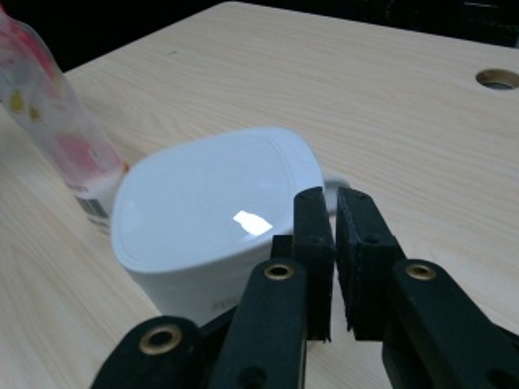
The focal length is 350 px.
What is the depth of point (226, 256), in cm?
11.3
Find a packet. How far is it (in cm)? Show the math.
Pixel: (10, 52)
Endpoints: (19, 125), (72, 89)
Span in the image = √((72 − 19)² + (125 − 89)²) = 64 px
True span ≈ 3.6 cm
Distance from the camera = focal length × true span ÷ span in the image = 350 × 3.6 ÷ 64 = 19.7 cm
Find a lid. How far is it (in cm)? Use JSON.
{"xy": [184, 227], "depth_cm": 13.3}
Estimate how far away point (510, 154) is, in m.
0.307
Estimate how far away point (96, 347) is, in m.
0.222
